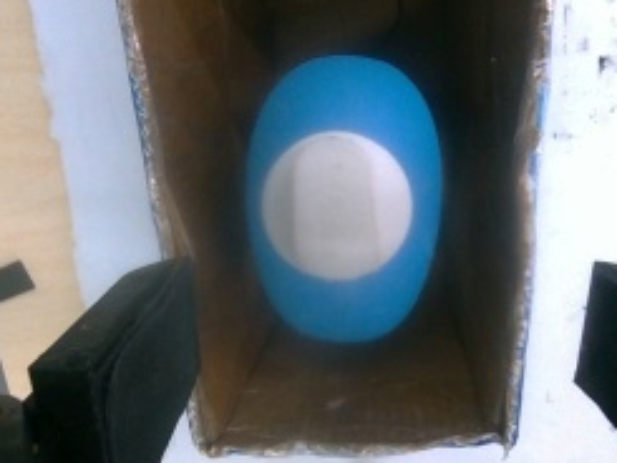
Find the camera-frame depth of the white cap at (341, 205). 11.0 centimeters.
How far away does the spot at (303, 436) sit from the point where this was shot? 17.3 centimeters.
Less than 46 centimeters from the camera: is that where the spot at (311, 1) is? Yep.
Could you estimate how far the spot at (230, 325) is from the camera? 19.5 centimeters.
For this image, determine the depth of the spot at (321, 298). 13.6 centimeters.
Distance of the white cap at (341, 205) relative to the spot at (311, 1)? 20.5 centimeters.
